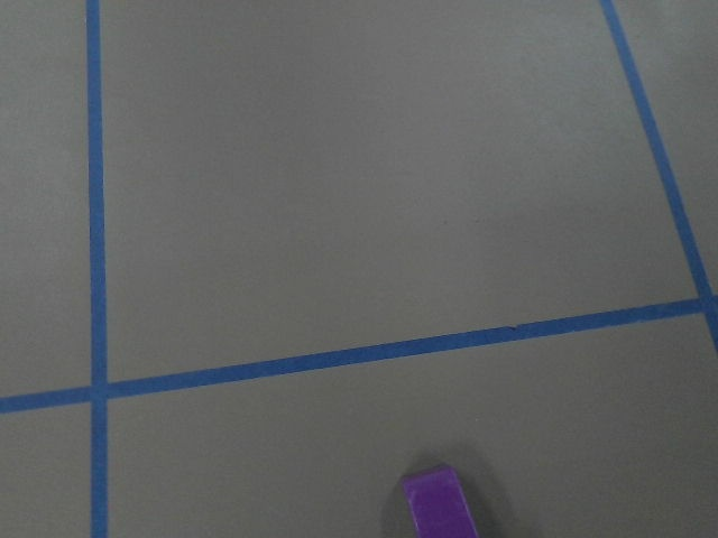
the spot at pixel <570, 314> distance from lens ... 0.31 m
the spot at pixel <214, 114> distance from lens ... 0.35 m
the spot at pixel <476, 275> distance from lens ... 0.32 m
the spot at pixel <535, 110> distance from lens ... 0.35 m
